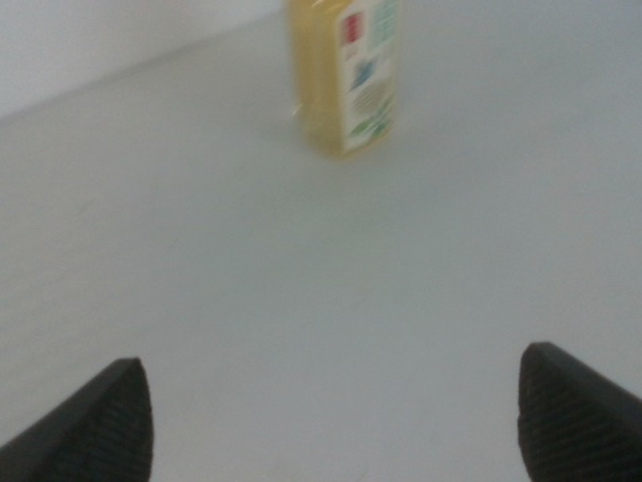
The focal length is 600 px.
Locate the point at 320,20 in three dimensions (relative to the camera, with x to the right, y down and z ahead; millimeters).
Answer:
(0, -122, 337)

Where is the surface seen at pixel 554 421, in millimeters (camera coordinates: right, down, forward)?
(40, 31, 104)

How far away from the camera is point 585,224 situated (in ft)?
1.295

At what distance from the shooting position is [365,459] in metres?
0.321

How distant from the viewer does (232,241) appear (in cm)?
41.4

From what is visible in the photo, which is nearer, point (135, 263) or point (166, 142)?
point (135, 263)

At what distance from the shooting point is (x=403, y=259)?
392 millimetres

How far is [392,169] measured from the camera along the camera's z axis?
1.434 ft

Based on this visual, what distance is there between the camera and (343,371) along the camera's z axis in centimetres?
35.1

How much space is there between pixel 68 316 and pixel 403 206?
232 millimetres

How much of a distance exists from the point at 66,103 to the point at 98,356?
228mm

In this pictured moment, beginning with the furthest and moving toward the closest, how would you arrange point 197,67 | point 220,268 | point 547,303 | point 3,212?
point 197,67 → point 3,212 → point 220,268 → point 547,303

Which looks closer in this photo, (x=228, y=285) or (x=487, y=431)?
(x=487, y=431)

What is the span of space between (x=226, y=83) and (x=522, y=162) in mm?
247

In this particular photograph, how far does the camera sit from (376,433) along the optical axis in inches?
12.94

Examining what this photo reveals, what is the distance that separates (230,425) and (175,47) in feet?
1.035

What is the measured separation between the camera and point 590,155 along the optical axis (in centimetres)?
42.8

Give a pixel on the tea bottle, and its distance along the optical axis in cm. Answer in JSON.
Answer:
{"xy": [348, 74], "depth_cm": 36.6}
